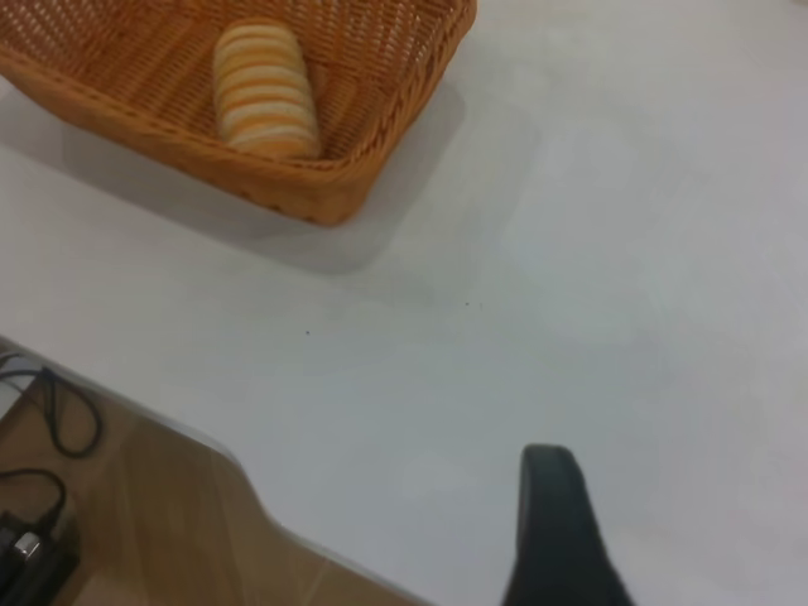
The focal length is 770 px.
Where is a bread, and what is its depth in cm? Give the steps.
Position in the image: (265, 104)
Opposite edges: (214, 97), (309, 85)
Size in pixels = sqrt((309 - 214)^2 + (97 - 85)^2) = 96 px
Physical size: about 6.4 cm
Distance from the camera = focal length * physical size / size in pixels = 770 * 6.4 / 96 = 51.3 cm
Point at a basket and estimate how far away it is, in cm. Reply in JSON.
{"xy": [119, 68], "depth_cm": 56.2}
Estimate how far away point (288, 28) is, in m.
0.55
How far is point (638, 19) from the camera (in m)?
0.64
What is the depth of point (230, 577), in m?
1.18
